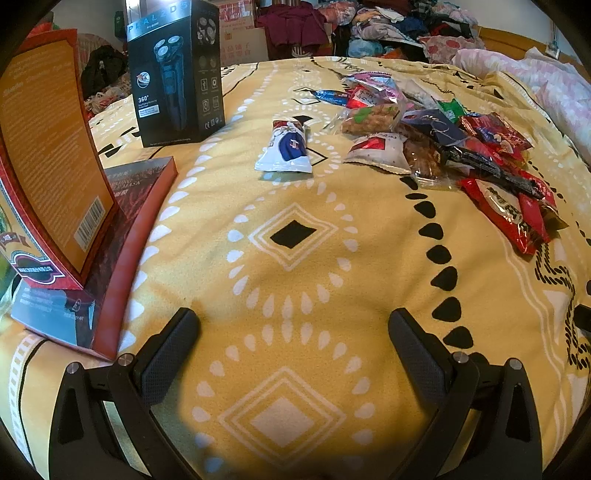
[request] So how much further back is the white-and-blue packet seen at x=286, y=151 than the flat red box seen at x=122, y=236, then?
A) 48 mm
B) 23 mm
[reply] A)
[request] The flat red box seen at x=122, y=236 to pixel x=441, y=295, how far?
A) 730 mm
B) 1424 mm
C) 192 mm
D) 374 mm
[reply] C)
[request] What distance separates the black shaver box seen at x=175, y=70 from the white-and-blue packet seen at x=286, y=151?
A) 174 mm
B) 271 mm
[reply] A)
